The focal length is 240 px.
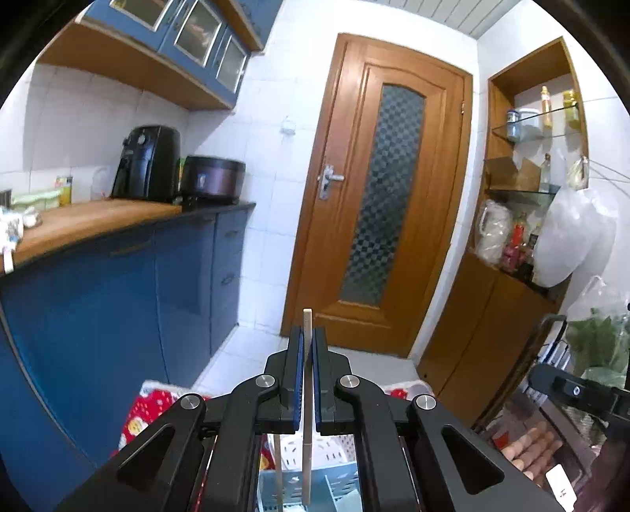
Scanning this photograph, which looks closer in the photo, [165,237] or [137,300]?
[137,300]

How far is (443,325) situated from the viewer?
1190 millimetres

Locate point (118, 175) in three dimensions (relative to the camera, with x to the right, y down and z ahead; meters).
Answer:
(-0.645, -0.317, 0.584)

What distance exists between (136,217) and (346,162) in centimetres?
102.3

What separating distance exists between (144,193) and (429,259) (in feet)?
4.610

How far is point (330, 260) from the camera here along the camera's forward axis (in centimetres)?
132.8

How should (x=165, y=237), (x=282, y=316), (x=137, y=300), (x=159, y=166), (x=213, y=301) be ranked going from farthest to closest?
(x=282, y=316)
(x=213, y=301)
(x=159, y=166)
(x=165, y=237)
(x=137, y=300)

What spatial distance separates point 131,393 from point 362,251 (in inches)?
48.43

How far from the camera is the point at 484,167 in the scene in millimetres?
982

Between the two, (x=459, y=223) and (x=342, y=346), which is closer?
(x=459, y=223)

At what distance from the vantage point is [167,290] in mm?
667

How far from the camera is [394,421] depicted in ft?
0.208

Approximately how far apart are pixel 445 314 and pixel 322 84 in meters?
1.445

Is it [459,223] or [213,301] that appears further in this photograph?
[459,223]

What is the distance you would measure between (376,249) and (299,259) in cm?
42.7

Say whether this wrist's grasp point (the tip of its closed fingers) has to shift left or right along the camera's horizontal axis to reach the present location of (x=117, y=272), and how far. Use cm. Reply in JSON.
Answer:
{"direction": "left", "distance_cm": 44.1}

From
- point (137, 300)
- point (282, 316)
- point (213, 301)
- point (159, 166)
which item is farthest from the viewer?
point (282, 316)

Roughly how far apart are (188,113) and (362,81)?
1.026m

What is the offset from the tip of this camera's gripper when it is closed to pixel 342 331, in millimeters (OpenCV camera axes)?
(197, 342, 1324)

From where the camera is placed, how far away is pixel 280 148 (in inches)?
46.78

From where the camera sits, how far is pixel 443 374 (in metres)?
1.047

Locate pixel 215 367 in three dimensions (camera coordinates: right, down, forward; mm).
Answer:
(-490, 505, 1127)

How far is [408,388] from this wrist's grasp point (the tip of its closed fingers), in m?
0.433

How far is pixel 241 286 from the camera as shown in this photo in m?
1.452

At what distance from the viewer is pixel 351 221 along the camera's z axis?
1.258 m

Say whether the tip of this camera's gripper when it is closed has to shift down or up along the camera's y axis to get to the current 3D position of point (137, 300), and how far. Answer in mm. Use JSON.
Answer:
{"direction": "down", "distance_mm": 45}

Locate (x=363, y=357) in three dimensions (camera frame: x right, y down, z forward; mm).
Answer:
(334, 554, 1443)
